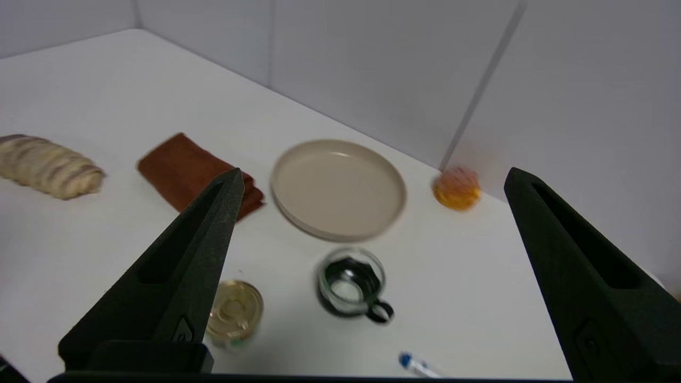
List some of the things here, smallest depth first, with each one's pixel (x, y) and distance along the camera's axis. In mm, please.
gold tin can: [236, 312]; 355 mm
white blue marker: [419, 367]; 374 mm
bread loaf: [39, 164]; 428 mm
glass cup: [351, 281]; 438 mm
brown cloth: [179, 169]; 480 mm
beige plate: [332, 190]; 557 mm

